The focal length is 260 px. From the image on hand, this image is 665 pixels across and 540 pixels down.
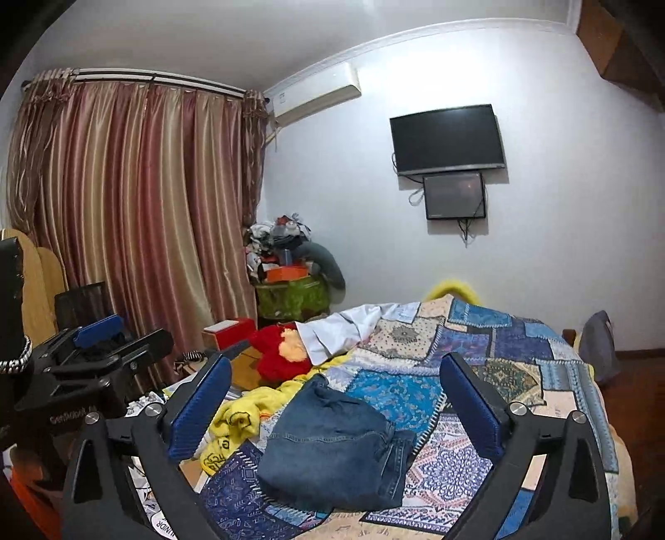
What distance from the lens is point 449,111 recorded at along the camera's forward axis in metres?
1.273

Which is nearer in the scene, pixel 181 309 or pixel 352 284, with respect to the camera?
pixel 181 309

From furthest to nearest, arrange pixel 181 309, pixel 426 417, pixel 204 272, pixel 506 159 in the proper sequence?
pixel 204 272 → pixel 181 309 → pixel 506 159 → pixel 426 417

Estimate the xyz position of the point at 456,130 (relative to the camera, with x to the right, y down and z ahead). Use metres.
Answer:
(0.771, -0.954, 1.289)

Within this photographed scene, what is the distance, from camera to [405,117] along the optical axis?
56.92 inches

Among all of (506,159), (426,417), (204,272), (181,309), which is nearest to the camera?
(426,417)

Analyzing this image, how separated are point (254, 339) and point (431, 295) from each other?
1.269 meters

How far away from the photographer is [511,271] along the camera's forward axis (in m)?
1.354

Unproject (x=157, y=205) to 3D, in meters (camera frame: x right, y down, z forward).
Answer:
(-1.244, -0.527, 1.422)

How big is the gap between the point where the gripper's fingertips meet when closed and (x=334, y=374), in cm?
59.1

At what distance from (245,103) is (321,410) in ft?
8.665

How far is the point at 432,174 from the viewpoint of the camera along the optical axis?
1.466 m

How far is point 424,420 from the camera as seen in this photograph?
1.563 ft

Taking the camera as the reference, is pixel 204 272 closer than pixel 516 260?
No

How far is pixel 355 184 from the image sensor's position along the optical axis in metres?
1.842

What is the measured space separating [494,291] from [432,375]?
1190mm

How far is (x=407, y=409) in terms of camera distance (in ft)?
1.737

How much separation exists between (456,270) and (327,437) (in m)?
1.483

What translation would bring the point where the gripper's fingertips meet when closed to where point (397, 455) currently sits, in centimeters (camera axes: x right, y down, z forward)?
(10.3, 25.7, 21.8)

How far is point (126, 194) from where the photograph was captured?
1.233 metres

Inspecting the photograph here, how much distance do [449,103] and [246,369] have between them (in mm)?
1931

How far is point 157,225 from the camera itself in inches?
56.21

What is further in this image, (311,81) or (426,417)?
(311,81)

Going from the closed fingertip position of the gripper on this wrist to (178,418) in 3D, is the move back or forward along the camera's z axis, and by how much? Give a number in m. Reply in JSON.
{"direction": "back", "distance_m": 0.057}

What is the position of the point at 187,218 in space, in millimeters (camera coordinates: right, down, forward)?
(-1107, -464, 1653)

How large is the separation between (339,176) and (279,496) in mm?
1986

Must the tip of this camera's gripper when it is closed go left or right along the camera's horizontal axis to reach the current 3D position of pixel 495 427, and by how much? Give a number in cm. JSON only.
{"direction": "right", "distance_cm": 5.5}
